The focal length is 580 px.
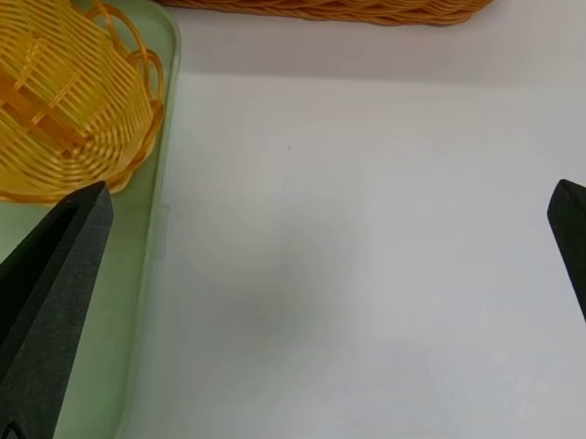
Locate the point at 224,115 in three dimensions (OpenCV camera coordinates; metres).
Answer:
(-0.039, -0.060, 0.329)

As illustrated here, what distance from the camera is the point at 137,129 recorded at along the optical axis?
0.290 metres

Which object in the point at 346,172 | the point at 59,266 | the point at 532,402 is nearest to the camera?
the point at 59,266

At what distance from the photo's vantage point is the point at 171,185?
314mm

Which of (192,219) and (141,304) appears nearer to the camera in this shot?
(141,304)

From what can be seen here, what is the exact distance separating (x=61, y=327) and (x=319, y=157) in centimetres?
23.6

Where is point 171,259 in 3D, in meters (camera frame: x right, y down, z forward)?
(-0.063, 0.021, 0.299)

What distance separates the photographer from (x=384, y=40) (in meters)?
0.350

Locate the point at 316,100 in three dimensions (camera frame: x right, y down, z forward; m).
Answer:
(0.013, -0.069, 0.334)

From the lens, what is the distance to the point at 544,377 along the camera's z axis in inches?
11.10

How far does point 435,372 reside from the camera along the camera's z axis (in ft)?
0.924

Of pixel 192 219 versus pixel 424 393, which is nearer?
pixel 424 393

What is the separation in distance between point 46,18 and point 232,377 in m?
0.214

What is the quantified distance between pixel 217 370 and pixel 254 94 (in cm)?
15.7

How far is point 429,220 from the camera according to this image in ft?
1.016

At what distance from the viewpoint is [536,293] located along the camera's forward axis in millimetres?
297

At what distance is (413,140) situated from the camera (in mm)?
326

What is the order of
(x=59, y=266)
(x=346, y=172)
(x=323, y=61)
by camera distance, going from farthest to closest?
(x=323, y=61) > (x=346, y=172) > (x=59, y=266)

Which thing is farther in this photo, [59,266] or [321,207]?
[321,207]

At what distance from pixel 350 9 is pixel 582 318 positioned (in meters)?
0.210

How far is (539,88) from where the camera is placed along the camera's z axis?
340 mm

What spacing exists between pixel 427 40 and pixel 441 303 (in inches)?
6.37

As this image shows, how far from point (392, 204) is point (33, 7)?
220 mm
